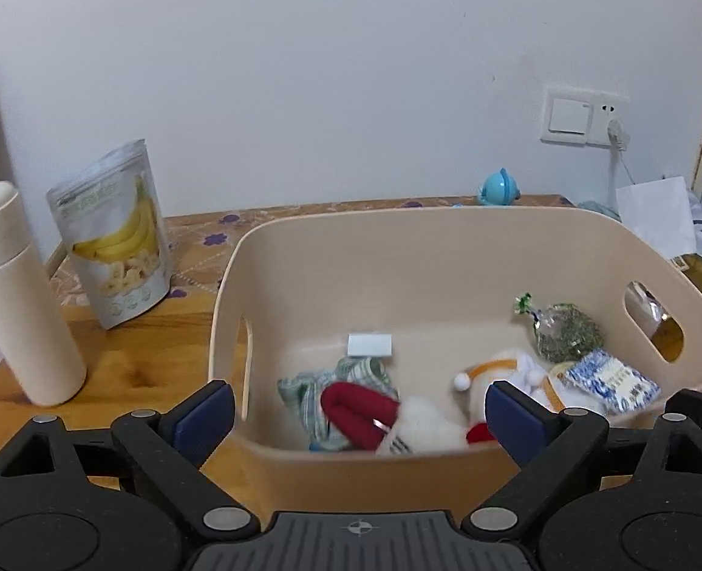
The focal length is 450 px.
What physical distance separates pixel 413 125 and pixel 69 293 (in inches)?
18.81

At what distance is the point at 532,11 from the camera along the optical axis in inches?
19.58

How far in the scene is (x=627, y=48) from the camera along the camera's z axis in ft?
1.752

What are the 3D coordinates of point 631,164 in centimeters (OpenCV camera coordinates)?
(48.0, -20.6, 64.9)

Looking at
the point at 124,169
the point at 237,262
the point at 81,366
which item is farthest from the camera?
the point at 124,169

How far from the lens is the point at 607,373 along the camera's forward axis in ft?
0.906

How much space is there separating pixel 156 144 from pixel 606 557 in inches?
23.98

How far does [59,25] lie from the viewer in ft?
1.365

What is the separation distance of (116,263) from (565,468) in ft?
1.329

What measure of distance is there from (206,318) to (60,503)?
1.195 ft

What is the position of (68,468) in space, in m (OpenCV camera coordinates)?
(-0.054, 0.035, 0.069)

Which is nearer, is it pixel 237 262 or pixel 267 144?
pixel 237 262

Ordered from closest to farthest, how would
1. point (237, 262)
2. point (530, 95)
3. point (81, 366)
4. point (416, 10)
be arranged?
point (237, 262), point (81, 366), point (416, 10), point (530, 95)

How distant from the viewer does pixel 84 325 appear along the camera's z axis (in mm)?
399

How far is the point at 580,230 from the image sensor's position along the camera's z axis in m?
0.336

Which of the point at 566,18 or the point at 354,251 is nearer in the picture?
the point at 354,251

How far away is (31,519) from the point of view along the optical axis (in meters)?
0.051

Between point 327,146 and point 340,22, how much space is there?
166mm

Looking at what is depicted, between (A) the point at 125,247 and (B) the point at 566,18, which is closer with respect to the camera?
(A) the point at 125,247

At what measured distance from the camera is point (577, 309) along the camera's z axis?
360mm

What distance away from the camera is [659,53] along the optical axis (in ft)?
1.770

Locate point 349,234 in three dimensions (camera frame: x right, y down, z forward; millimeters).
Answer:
(-1, -37, 325)

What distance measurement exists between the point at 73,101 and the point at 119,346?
13.67 inches
